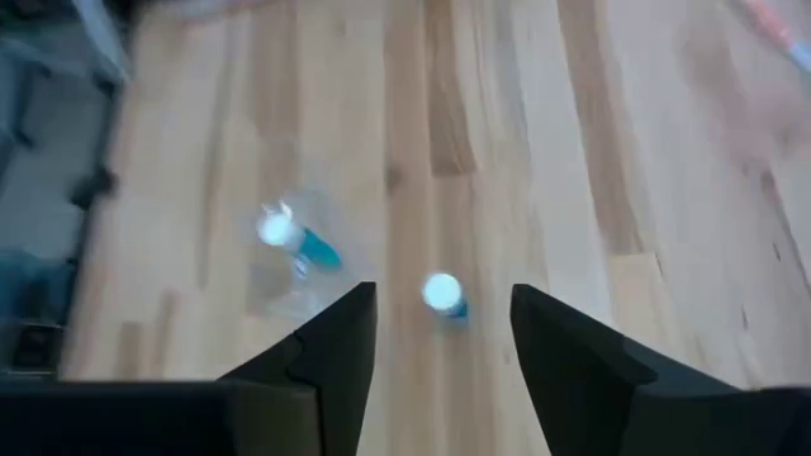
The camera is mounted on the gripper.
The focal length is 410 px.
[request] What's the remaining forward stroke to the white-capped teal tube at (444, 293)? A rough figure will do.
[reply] 12cm
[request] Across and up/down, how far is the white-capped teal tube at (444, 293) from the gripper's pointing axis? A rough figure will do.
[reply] right: 1cm, then down: 7cm
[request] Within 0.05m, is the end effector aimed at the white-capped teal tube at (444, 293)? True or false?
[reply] false
